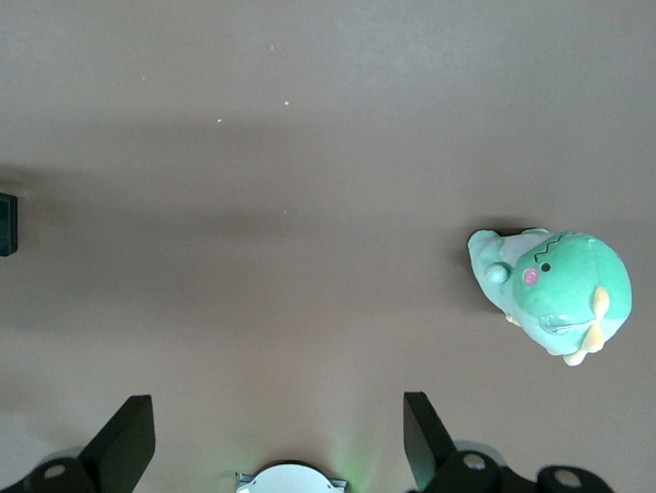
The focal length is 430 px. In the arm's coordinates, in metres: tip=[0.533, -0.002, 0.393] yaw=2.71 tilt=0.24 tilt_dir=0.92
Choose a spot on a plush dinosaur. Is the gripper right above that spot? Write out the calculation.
Plush dinosaur: at (546, 289)
Going straight down, the gripper lands at: (310, 184)
Offset right in the picture ~ 0.229 m
Offset up in the picture ~ -0.070 m
Picture right, in the arm's axes = (cos(yaw), sin(yaw)) = (cos(2.71), sin(2.71)) = (-0.908, 0.418)
Picture up, in the arm's axes = (-sin(yaw), cos(yaw)) = (-0.418, -0.908)
Move = offset right * picture right + offset up * picture up = 0.229 * (-0.908, 0.418) + (-0.070) * (-0.418, -0.908) = (-0.179, 0.159) m
New position = tip + move = (0.533, -0.002) + (-0.179, 0.159) = (0.354, 0.157) m
Distance to move = sqrt((-0.179)**2 + 0.159**2) = 0.239 m
Lined up (within 0.02 m)? 0.239 >= 0.02, so no
